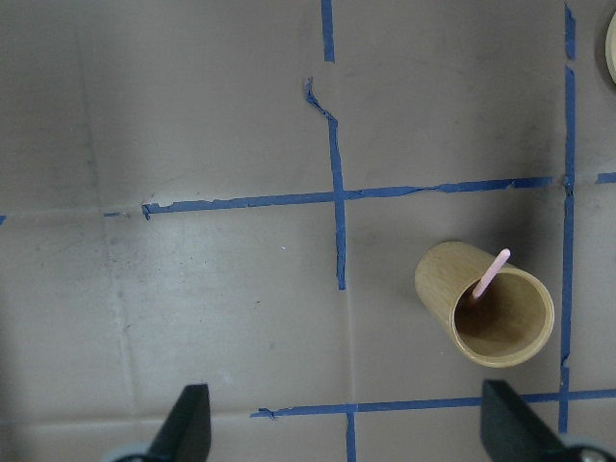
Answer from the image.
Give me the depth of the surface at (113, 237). 47.6 cm.
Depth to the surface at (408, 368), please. 49.1 cm.
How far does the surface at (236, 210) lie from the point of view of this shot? 46.8 cm.
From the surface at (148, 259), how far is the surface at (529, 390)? 44.3 cm.
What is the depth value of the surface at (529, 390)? 49.3 cm.
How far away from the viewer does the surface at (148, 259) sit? 47.9 cm.
